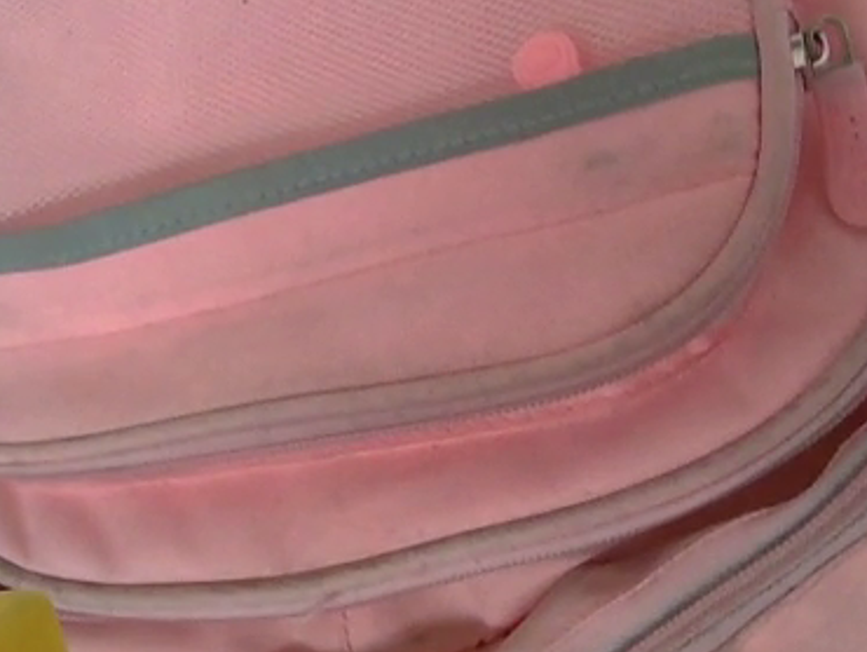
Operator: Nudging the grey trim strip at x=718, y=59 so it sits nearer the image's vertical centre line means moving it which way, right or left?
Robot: left
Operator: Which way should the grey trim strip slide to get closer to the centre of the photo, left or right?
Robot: left
